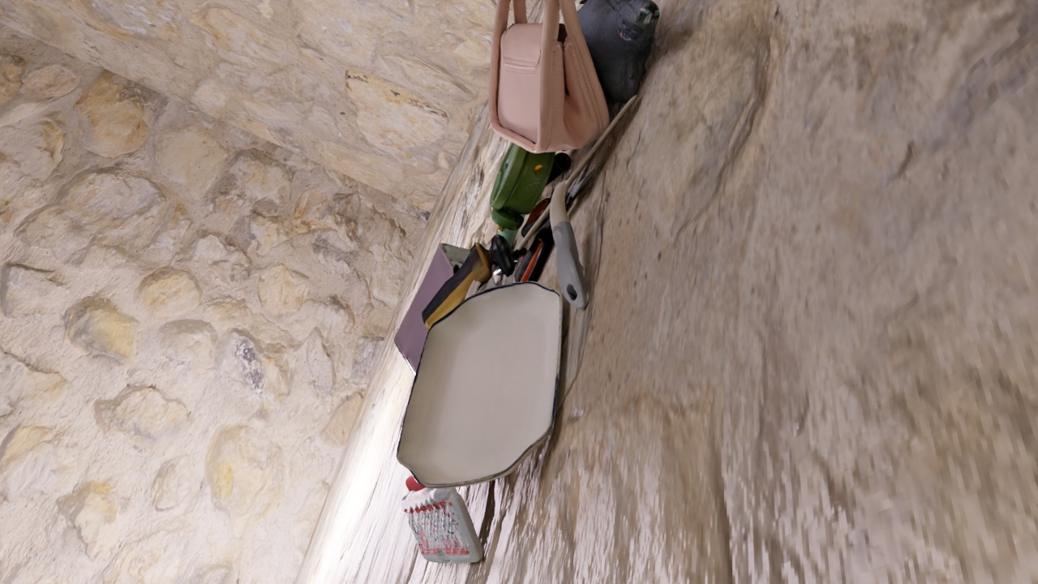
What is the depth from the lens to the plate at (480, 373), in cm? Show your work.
Opposite edges: (480, 292), (480, 482)
Real span across the view ~ 18.9 cm
Span in pixels = 482 - 292 = 190 px
Focal length ~ 740 px
Distance from the camera = focal length * real span / span in pixels = 740 * 18.9 / 190 = 73.6 cm
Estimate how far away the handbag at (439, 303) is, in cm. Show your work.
Opposite edges: (481, 244), (397, 348)
Real span across the view ~ 21.0 cm
Span in pixels = sqrt((481 - 397)**2 + (348 - 244)**2) = 134 px
Distance from the camera = focal length * real span / span in pixels = 740 * 21.0 / 134 = 116.0 cm
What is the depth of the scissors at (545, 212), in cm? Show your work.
Opposite edges: (602, 135), (520, 282)
Real span across the view ~ 21.6 cm
Span in pixels = sqrt((602 - 520)**2 + (282 - 135)**2) = 168 px
Distance from the camera = focal length * real span / span in pixels = 740 * 21.6 / 168 = 95.1 cm
